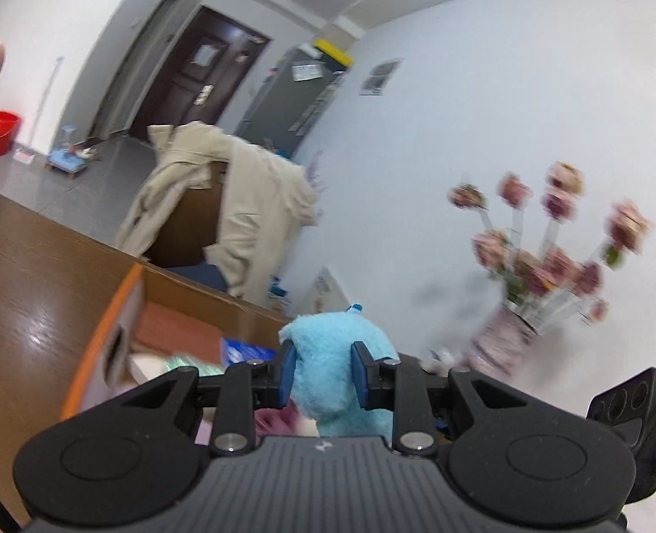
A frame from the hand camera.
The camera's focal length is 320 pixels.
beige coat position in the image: (241,208)
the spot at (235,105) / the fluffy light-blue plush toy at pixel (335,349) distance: 4.5m
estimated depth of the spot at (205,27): 3.2m
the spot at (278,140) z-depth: 2.7m
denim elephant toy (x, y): Denim elephant toy not visible
